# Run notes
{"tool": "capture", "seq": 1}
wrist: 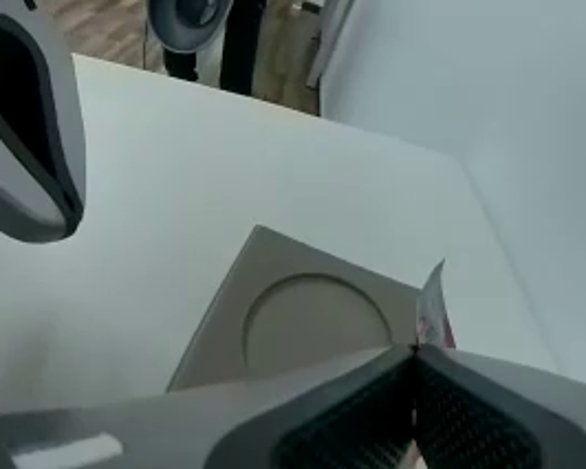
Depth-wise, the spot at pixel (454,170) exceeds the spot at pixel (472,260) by 90 mm.
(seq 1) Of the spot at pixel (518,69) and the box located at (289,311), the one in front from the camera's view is the box located at (289,311).
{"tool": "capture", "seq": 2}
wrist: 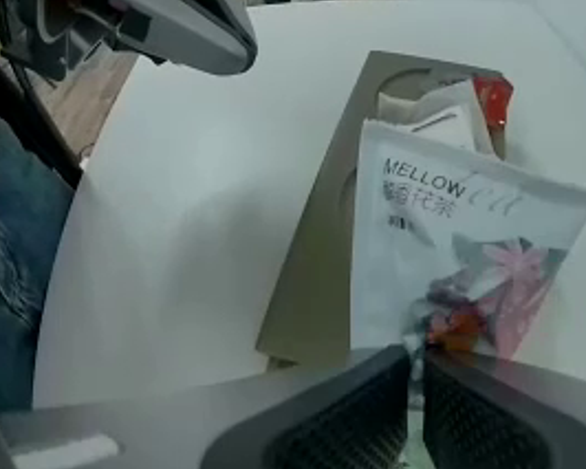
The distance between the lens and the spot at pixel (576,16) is 272 mm.
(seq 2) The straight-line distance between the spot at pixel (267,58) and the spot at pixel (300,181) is 192 mm.
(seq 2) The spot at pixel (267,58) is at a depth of 380 mm.
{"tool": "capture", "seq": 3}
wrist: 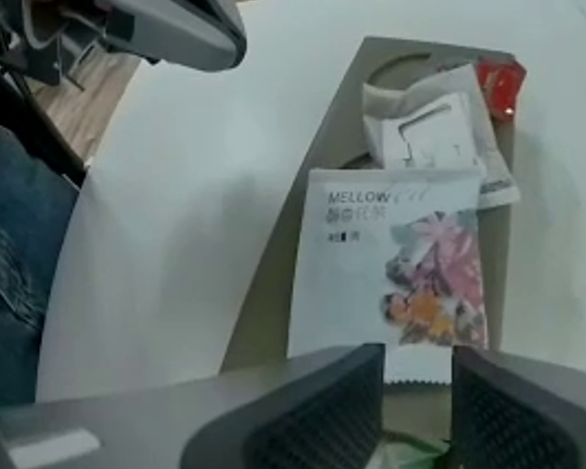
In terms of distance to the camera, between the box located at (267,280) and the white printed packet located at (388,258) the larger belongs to the box.
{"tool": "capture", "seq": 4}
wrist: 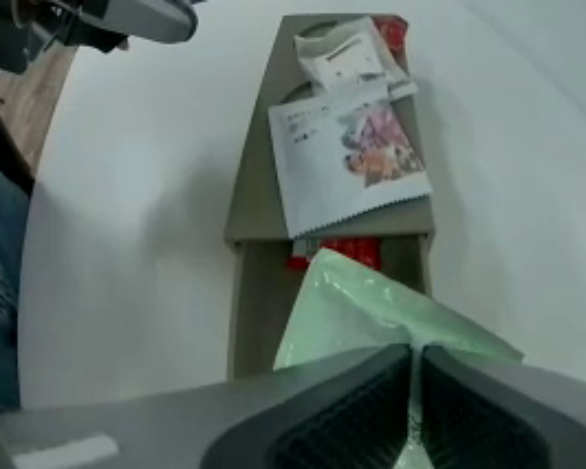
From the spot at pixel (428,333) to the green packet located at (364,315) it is 25 mm.
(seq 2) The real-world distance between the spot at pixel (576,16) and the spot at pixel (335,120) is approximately 372 mm.
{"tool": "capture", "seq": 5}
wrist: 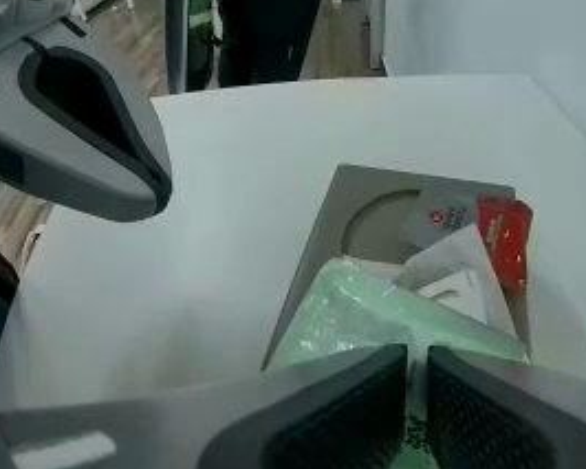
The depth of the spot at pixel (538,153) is 268 mm.
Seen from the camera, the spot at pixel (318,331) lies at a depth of 135 mm.
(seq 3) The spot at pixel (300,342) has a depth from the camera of 149 mm.
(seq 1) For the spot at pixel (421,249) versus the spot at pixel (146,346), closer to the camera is the spot at pixel (146,346).
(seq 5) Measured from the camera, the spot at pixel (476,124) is 313 mm away.
